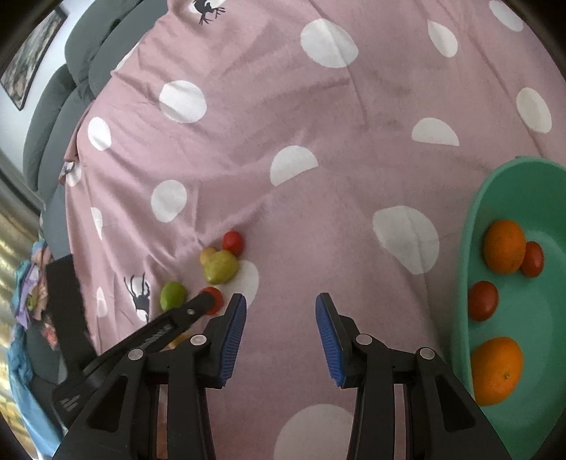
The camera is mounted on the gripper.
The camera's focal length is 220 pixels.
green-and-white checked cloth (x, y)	Can't see any green-and-white checked cloth.
the cloth seen at (318,123) z distance from camera	9.9 in.
